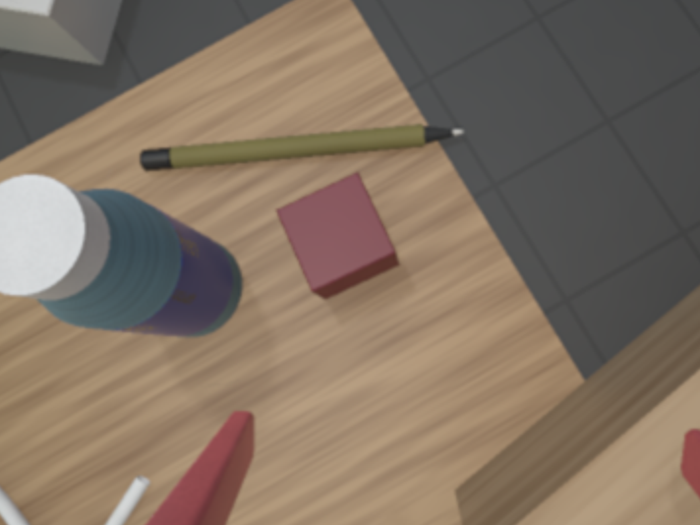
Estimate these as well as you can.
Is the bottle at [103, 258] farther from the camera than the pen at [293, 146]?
no
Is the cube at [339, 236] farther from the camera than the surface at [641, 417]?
yes
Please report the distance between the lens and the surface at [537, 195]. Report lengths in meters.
0.271
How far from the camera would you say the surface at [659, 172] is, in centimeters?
26.7
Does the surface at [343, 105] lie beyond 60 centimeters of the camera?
no
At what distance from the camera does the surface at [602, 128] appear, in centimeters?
27.2
